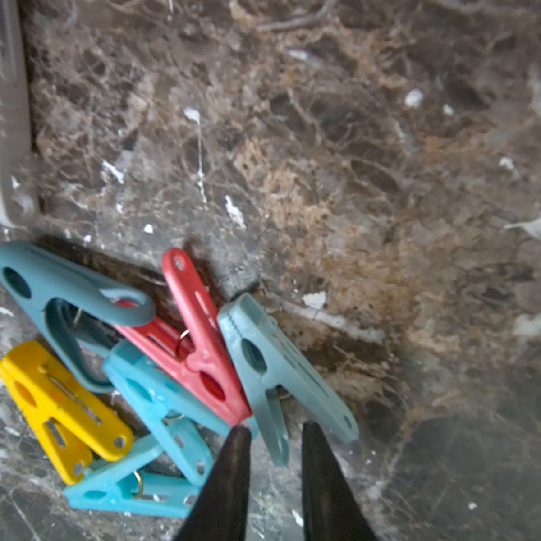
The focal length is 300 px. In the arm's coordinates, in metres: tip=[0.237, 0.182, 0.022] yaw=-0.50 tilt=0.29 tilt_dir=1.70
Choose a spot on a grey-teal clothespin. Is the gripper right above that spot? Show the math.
Grey-teal clothespin: pixel (278, 355)
Going straight down, the gripper lands at: (277, 435)
Error right in the image ≈ 0.000 m
Error up in the image ≈ 0.026 m
Image right, in the arm's axes = (cos(yaw), sin(yaw)) = (cos(-0.50), sin(-0.50)) = (0.878, -0.479)
Image up, in the arm's axes = (-sin(yaw), cos(yaw)) = (0.479, 0.878)
Move = error right * image right + error up * image up = 0.000 * (0.878, -0.479) + 0.026 * (0.479, 0.878) = (0.012, 0.023) m
New position = tip + move = (0.237, 0.182) + (0.012, 0.023) = (0.249, 0.205) m
Length of the move = sqrt(0.012^2 + 0.023^2) = 0.026 m
Lined up (within 0.02 m)? 0.026 >= 0.02, so no
